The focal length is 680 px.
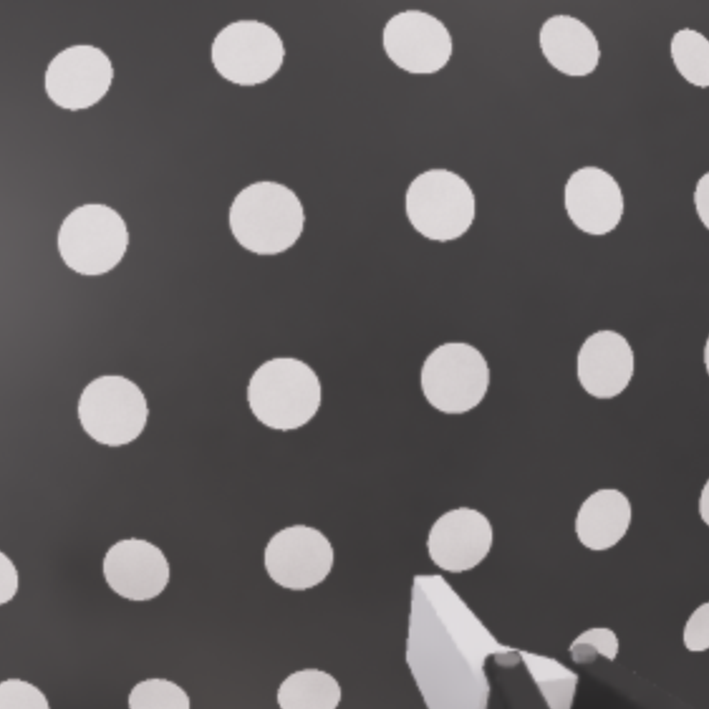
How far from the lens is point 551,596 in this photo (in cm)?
17.6

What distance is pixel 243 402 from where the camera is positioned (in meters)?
0.16

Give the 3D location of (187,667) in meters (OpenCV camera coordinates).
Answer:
(-0.043, 0.085, 0.165)

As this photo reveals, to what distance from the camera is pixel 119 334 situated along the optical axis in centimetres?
15.6

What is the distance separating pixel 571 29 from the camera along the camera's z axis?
164 mm

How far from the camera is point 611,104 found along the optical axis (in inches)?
6.58

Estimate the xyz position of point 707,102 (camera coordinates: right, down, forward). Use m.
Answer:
(0.105, -0.073, 0.171)

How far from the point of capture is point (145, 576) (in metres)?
0.16

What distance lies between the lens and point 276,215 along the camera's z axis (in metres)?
0.16

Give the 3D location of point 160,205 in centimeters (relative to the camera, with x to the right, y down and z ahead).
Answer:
(-4.6, -3.6, 15.4)

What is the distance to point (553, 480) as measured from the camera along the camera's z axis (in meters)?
0.17

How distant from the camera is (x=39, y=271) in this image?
15.2 centimetres
